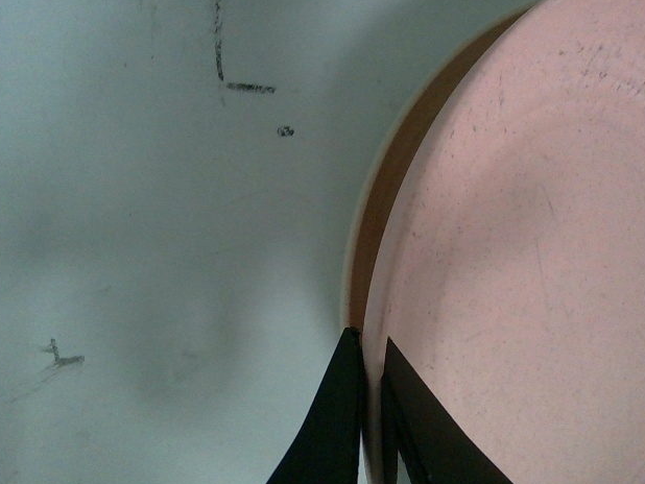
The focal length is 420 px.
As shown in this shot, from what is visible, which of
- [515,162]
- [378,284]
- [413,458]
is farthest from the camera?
[515,162]

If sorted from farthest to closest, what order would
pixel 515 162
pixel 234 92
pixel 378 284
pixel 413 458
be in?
pixel 234 92
pixel 515 162
pixel 378 284
pixel 413 458

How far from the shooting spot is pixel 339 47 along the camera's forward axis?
0.159m

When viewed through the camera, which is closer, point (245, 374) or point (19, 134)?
point (19, 134)

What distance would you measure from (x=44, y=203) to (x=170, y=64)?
63 millimetres

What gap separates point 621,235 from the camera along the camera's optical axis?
0.152 metres

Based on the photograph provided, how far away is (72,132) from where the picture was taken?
13.5cm

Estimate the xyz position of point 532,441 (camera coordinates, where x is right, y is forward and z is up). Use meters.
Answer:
(0.072, 0.142, -0.069)

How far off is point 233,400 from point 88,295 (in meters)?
0.064

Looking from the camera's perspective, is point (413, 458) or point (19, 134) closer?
point (413, 458)

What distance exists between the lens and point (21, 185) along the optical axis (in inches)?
5.17

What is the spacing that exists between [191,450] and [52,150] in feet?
0.378

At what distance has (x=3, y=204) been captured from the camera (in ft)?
0.427

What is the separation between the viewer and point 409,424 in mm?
69

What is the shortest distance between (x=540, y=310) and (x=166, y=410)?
134 millimetres

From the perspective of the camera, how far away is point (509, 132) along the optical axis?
0.126 metres

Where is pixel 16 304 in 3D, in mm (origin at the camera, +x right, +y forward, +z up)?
(-99, 133, -20)

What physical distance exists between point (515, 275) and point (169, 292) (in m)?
0.116

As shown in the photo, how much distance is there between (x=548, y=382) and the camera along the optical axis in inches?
5.60

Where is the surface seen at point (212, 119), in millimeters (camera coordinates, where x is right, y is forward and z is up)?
(-39, 148, 44)

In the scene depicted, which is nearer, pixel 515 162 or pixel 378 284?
pixel 378 284

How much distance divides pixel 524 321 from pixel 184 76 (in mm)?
141

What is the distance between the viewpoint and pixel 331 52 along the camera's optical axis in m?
0.159
